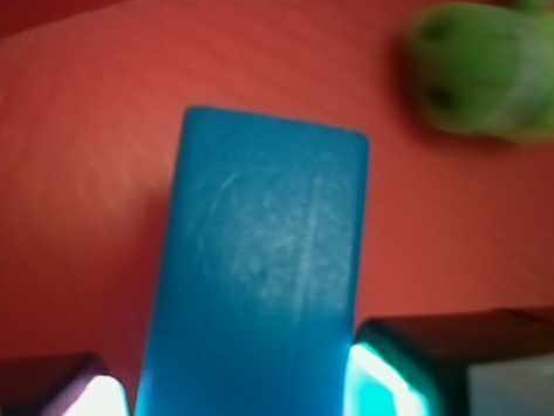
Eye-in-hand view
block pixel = (253, 319)
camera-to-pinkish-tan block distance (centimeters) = not visible
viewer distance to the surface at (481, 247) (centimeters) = 13
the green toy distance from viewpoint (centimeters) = 9
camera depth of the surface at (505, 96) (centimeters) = 10
